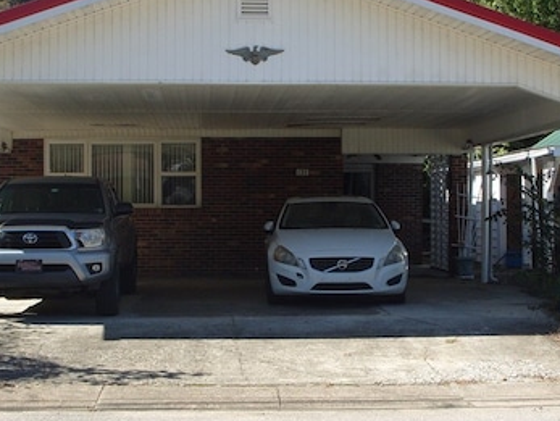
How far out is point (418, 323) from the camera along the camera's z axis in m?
12.0

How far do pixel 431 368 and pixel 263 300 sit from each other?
480cm

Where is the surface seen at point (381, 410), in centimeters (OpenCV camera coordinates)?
(86, 169, 830)

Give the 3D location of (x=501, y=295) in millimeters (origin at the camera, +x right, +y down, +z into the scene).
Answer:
(3329, 1289, 14840)

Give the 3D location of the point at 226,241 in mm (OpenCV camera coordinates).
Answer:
(-1028, 591, 18868)

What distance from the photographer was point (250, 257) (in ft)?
62.1

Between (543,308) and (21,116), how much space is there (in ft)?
28.5

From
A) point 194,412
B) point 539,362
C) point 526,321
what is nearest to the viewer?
point 194,412

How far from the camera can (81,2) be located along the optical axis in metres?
11.0

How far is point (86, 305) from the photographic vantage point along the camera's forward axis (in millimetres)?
13946

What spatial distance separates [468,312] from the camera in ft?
42.1

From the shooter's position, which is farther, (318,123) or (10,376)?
(318,123)

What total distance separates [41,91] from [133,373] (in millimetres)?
4764

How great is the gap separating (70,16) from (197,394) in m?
4.93

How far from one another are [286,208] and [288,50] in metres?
3.66

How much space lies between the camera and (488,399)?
28.6ft

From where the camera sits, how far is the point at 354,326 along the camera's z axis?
11682 mm

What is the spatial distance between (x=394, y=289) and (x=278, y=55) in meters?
3.66

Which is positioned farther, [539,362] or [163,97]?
[163,97]

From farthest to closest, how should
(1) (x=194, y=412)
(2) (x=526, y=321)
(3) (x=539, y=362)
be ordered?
(2) (x=526, y=321) → (3) (x=539, y=362) → (1) (x=194, y=412)

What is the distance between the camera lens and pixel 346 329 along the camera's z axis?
11531mm

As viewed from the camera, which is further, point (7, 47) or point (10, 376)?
point (7, 47)

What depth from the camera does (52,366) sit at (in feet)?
31.7
